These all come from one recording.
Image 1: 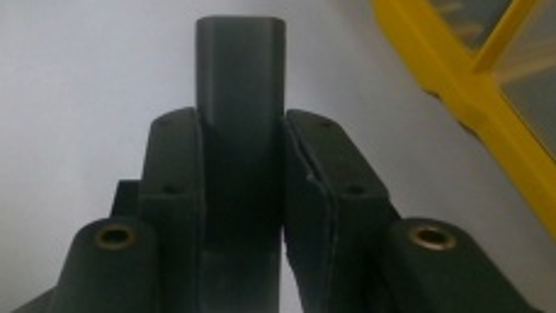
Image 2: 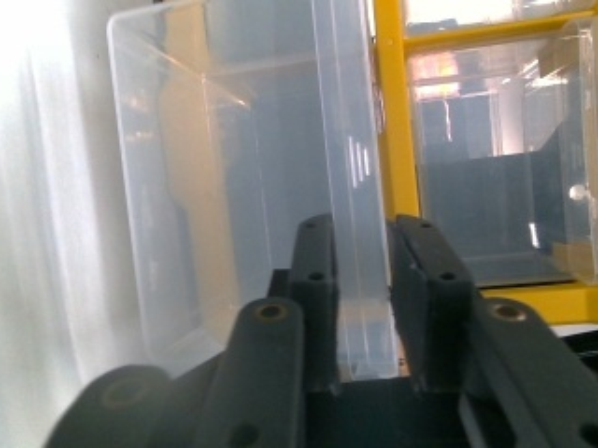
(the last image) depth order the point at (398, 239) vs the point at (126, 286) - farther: point at (126, 286)
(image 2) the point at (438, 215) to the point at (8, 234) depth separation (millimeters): 73
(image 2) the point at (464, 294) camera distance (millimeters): 71
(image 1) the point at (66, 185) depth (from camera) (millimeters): 226
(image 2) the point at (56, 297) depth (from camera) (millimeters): 131
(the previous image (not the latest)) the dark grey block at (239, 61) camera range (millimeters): 89
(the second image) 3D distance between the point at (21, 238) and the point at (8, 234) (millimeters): 4
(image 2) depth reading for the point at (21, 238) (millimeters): 122
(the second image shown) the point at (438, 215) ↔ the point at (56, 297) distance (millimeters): 157
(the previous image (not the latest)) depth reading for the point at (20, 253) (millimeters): 209
